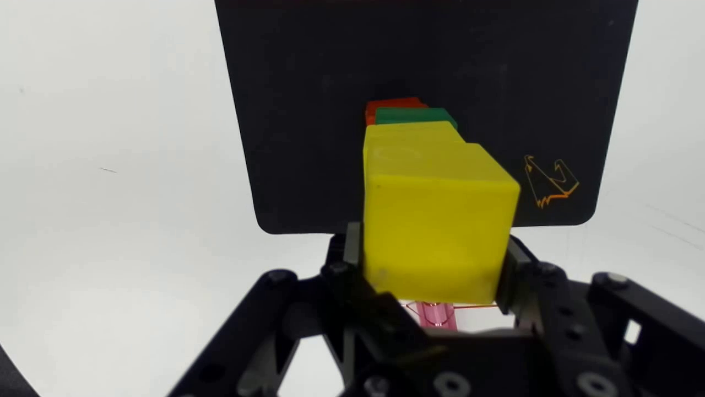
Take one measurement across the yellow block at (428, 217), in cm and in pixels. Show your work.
True size ≈ 5.1 cm
Edge pixels: (364, 214), (511, 223)
Size in the image = √((511 − 364)² + (223 − 214)²) = 147 px
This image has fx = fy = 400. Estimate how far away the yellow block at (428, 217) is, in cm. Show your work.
Depth = focal length × true size ÷ size in the image = 400 × 5.1 ÷ 147 = 13.9 cm
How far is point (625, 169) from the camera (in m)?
0.41
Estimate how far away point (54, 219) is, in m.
0.49
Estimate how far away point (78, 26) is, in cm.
39.2
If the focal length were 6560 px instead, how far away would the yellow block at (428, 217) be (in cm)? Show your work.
Depth = focal length × true size ÷ size in the image = 6560 × 5.1 ÷ 147 = 227.6 cm
